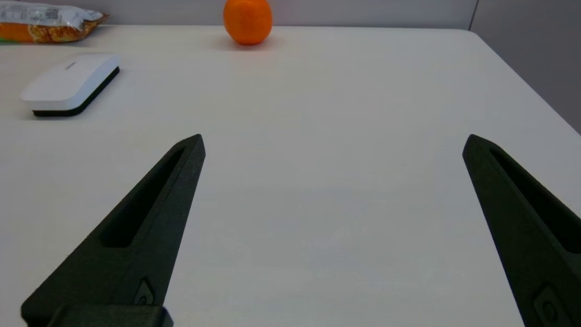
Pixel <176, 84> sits 45.3 centimetres from the camera.
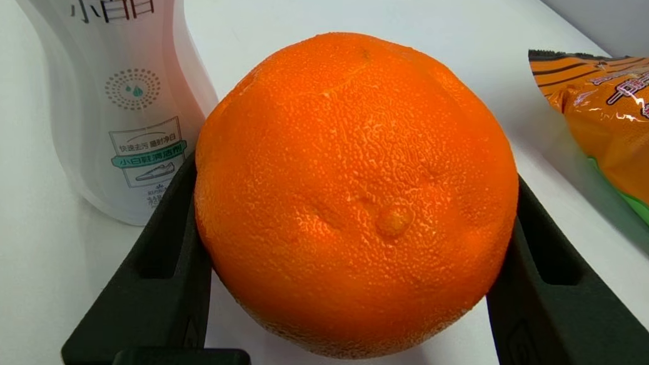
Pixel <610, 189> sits 22.5 centimetres from the camera.
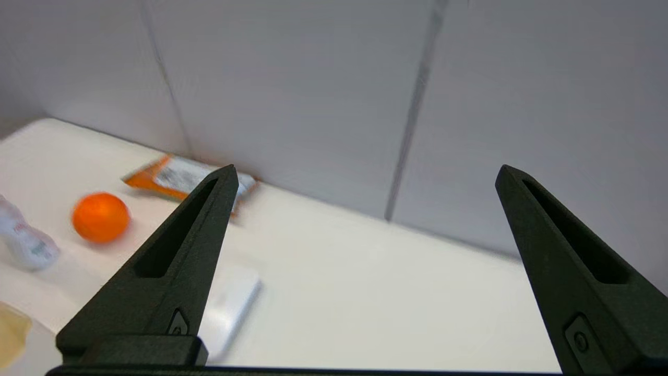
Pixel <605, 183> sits 42.0 centimetres from the camera.
